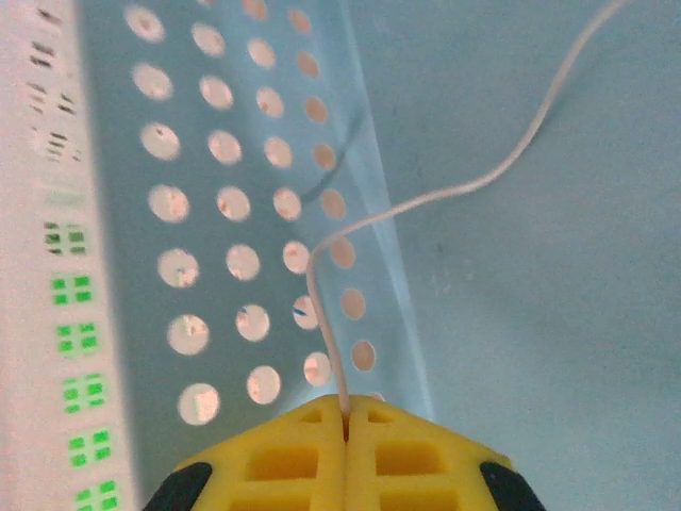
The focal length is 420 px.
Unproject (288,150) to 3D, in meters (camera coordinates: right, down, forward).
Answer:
(-0.015, -0.033, 0.125)

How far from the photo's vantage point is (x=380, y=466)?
71 millimetres

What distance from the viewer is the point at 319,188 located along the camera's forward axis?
0.413ft

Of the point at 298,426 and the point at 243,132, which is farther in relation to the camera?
the point at 243,132

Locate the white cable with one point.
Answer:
(448,193)

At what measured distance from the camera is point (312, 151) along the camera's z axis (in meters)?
0.129

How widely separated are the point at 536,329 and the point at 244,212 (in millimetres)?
79

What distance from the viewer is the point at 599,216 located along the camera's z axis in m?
0.087

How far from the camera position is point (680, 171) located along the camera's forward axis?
0.077 meters

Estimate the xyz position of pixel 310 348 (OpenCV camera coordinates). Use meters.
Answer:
(-0.008, 0.024, 0.112)

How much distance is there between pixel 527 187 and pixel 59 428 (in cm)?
10.9

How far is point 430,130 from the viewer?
0.115 meters

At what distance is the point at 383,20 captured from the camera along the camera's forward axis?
0.414ft

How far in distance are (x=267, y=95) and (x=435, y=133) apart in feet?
0.169

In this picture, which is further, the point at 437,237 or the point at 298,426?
the point at 437,237

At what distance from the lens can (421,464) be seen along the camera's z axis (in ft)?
0.235

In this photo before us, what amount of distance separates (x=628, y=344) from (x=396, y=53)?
0.316ft

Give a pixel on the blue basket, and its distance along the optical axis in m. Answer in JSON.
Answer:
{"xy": [245, 213], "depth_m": 0.112}

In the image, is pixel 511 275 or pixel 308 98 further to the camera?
pixel 308 98
